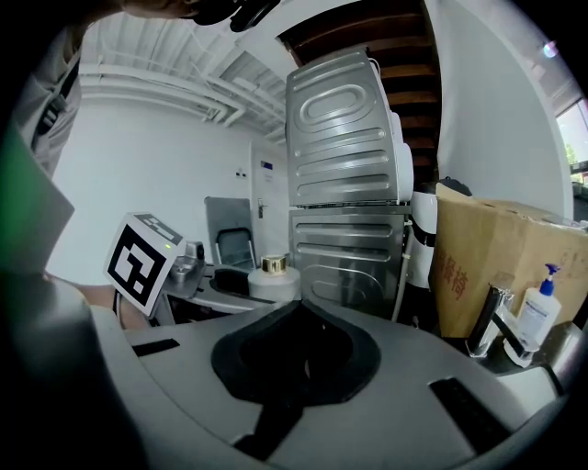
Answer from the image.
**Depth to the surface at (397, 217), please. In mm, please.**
420 millimetres

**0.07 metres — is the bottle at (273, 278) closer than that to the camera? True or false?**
false

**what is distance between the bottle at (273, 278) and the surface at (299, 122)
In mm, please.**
702 millimetres

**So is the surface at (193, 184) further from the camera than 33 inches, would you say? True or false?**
true

